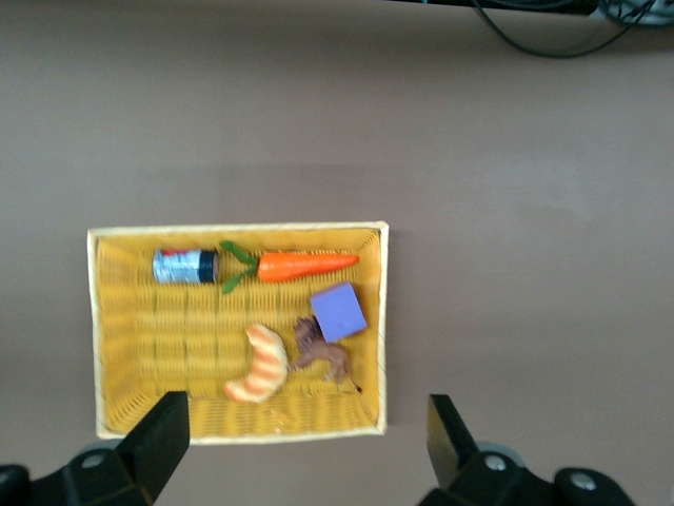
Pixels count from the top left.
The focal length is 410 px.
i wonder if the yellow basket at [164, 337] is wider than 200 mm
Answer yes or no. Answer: Yes.
